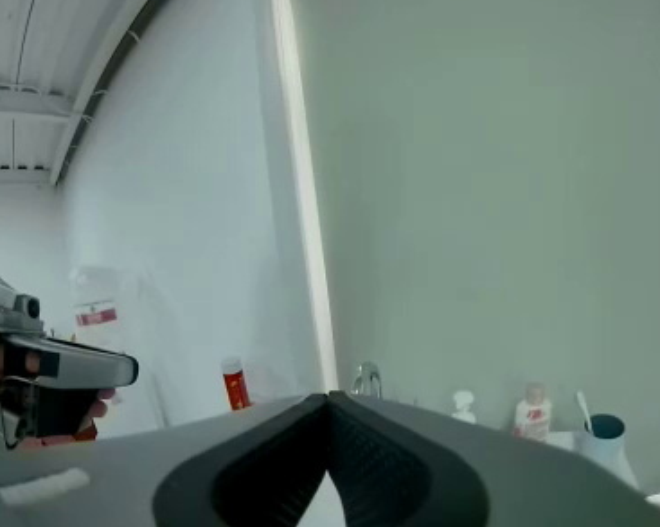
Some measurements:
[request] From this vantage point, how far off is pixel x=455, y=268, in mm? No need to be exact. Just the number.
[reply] 641
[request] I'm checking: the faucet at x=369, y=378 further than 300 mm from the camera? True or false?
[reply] True
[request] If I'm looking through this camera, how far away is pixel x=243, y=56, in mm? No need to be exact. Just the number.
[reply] 700
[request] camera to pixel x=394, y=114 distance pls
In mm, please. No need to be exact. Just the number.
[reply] 674
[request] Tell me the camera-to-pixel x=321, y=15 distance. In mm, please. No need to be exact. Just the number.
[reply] 744
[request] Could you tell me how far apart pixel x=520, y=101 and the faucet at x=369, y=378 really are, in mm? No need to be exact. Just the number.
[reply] 720
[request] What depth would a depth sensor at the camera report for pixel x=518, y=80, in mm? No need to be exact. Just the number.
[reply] 500
